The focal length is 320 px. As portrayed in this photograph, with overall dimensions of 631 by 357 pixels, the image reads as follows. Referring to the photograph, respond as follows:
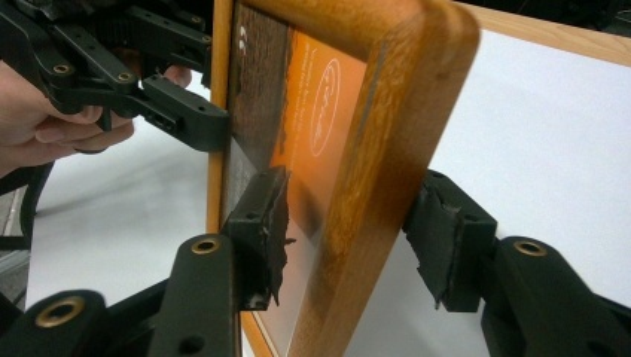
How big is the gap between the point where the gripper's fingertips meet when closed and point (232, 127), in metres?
0.08

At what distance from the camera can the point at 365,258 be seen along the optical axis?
0.08 m

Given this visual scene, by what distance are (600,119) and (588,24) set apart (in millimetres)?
1503

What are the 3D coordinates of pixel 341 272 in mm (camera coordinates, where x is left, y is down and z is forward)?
(-7, 23, 80)

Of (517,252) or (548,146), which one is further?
(548,146)

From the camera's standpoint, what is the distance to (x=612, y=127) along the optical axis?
0.23 metres

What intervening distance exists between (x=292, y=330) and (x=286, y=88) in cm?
7.8

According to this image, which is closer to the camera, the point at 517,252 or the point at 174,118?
the point at 517,252

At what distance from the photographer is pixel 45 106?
6.90 inches

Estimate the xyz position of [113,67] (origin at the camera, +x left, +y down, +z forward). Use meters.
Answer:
(0.090, -0.049, 0.144)

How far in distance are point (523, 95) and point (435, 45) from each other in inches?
10.93

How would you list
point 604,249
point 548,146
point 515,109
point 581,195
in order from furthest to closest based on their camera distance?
point 515,109 → point 548,146 → point 581,195 → point 604,249

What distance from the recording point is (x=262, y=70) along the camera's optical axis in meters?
0.12

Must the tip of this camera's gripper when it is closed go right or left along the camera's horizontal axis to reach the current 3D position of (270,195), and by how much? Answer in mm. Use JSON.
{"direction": "left", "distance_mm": 21}

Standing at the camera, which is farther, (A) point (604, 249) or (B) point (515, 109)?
(B) point (515, 109)

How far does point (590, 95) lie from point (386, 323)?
0.830 feet

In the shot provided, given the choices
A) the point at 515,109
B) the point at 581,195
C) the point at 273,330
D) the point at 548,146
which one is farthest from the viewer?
the point at 515,109

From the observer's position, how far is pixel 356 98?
7.4cm

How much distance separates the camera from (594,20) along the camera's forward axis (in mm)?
1293

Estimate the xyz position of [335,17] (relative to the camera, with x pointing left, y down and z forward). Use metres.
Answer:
(-0.005, -0.036, 0.073)

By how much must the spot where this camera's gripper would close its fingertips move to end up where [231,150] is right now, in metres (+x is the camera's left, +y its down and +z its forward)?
(0.051, -0.020, 0.052)

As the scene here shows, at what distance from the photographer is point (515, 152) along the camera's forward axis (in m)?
0.24

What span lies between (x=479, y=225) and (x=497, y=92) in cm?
26.8

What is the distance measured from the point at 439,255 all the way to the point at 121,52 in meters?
0.20

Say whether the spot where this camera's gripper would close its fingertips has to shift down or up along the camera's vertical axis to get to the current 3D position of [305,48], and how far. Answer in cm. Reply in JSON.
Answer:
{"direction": "up", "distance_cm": 4.2}

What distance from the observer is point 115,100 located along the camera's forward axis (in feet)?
0.47

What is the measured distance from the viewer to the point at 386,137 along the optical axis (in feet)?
0.21
